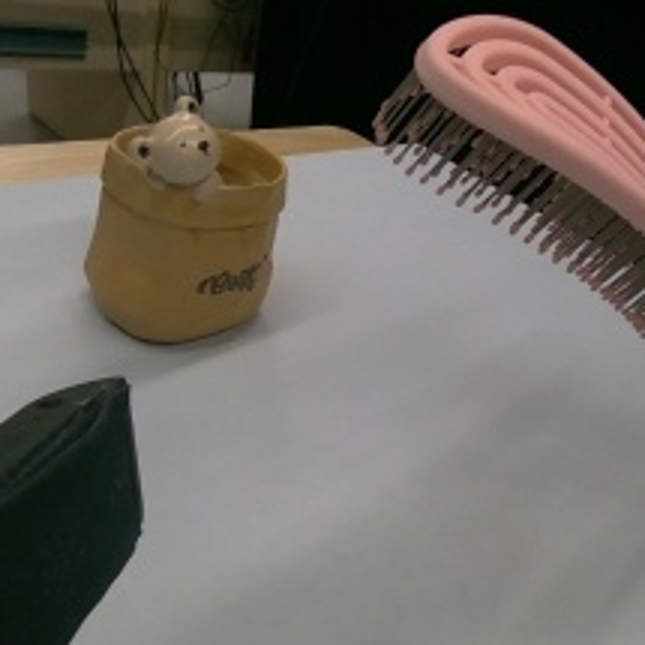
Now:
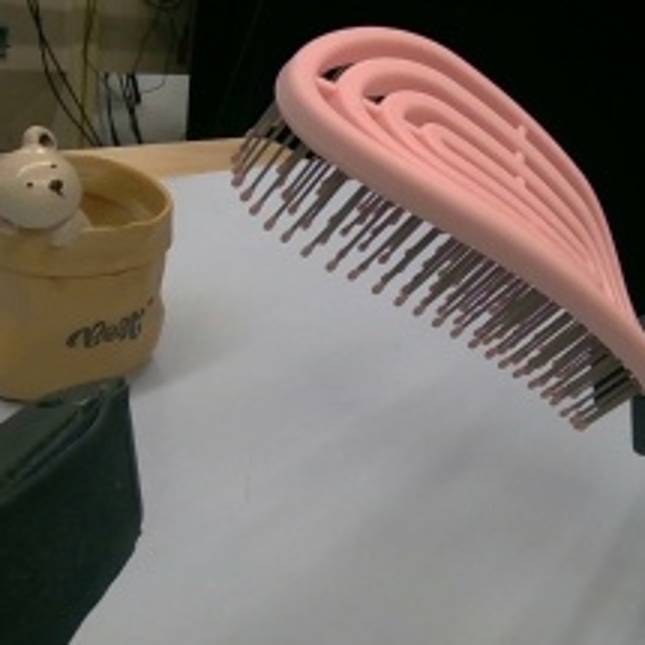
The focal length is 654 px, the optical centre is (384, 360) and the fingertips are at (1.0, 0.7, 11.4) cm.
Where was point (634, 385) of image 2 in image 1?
out of view
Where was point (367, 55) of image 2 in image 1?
[484, 37]
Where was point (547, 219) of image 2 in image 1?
[631, 172]
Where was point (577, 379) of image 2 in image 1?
out of view
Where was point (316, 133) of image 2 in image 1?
[453, 94]
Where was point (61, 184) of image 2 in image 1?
[207, 145]
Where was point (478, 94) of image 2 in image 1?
[572, 70]
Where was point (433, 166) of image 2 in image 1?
[543, 122]
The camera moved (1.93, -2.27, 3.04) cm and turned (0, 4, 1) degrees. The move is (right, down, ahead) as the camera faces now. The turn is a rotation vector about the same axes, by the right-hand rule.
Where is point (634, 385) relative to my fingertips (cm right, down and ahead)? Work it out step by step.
Same point in image 1: out of view, so can't triangulate
Depth by eye ~ 17.3 cm
Right of the camera = (x - centre x) * depth / focal length = (634 - 384) * 17.3 / 654 = 6.6 cm
Down from the camera = (y - centre y) * depth / focal length = (385 - 360) * 17.3 / 654 = 0.7 cm
Offset = (right, down, depth) - fingertips = (6.6, 0.7, 17.3) - (1.0, 0.7, 11.4) = (5.6, 0.0, 5.9) cm
Between the fingers? no
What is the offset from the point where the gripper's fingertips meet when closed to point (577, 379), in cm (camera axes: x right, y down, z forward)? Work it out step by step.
Same point in image 1: out of view, so can't triangulate
Depth by eye ~ 17.8 cm
Right of the camera = (x - centre x) * depth / focal length = (577 - 384) * 17.8 / 654 = 5.3 cm
Down from the camera = (y - centre y) * depth / focal length = (379 - 360) * 17.8 / 654 = 0.5 cm
Offset = (right, down, depth) - fingertips = (5.3, 0.5, 17.8) - (1.0, 0.7, 11.4) = (4.3, -0.2, 6.4) cm
Between the fingers? no
